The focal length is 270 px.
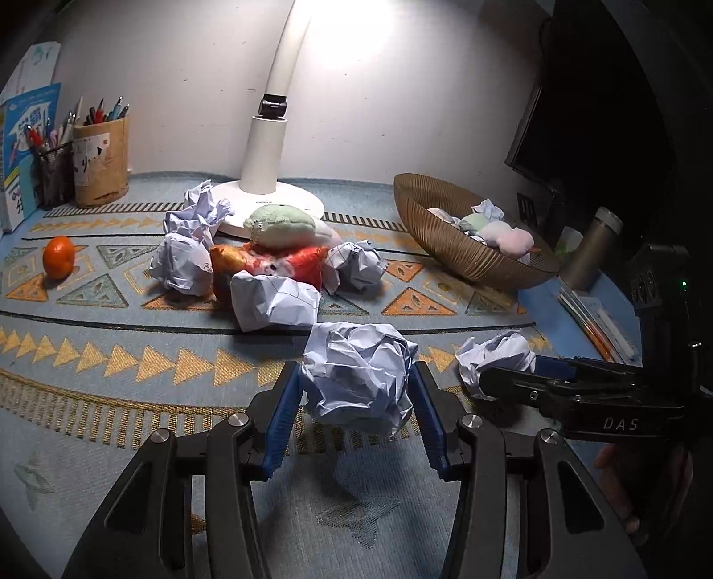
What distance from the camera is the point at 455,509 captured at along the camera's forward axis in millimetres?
117

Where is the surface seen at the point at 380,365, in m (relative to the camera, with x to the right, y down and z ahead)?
(0.011, 0.028, 0.111)

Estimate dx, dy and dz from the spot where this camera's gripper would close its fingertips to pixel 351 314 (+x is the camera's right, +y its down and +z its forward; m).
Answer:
(-0.001, -0.020, 0.096)

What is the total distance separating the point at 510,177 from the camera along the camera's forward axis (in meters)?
0.479

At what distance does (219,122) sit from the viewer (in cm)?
30.7

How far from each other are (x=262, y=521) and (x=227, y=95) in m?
0.460

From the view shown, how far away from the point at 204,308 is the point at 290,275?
0.073 metres

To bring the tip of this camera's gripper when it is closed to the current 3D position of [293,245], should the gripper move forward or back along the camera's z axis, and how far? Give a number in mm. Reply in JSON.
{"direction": "forward", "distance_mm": 57}

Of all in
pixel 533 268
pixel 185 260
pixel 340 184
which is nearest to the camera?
pixel 185 260

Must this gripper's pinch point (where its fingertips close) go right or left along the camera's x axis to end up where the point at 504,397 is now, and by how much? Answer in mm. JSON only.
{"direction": "right", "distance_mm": 92}

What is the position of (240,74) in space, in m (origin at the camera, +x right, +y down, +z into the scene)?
(-0.159, -0.315, 0.265)

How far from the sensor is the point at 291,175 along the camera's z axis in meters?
0.396

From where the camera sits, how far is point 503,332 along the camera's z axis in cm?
26.9

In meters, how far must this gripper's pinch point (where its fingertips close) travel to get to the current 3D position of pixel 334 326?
0.023

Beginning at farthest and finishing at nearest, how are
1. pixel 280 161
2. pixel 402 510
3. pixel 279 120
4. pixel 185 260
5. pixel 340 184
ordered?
pixel 340 184
pixel 280 161
pixel 279 120
pixel 185 260
pixel 402 510

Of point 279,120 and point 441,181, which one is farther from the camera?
point 441,181

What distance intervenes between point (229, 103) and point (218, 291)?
30.4 centimetres

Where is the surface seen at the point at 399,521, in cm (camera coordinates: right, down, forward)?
(2.5, 12.0, 10.9)

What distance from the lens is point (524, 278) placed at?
0.259 m

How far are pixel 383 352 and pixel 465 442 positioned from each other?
5.5cm

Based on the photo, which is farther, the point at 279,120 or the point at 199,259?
the point at 279,120

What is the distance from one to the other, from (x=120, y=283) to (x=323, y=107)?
1.153 feet

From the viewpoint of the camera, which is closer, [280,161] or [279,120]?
[279,120]

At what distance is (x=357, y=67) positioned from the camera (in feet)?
0.976

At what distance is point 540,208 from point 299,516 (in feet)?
2.395

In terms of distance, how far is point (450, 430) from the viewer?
7.2cm

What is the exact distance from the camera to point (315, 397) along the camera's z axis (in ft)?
0.354
